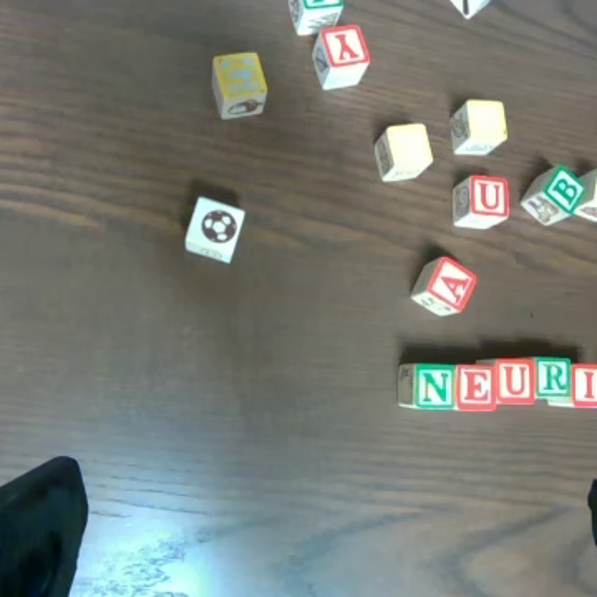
Suppose the image is mirrored so that its top and bottom trade places. Is the red-faced cube located at column 483, row 191 then on the right or left side?
Answer: Right.
For the red-faced cube located at column 483, row 191 to stay on its side of the gripper but get farther away, must it move left or right in the camera's view?
Answer: Right.
If I poke the yellow-faced cube located at column 402, row 148 on its right side, will it slide toward the centre of the photo?
Answer: Yes.
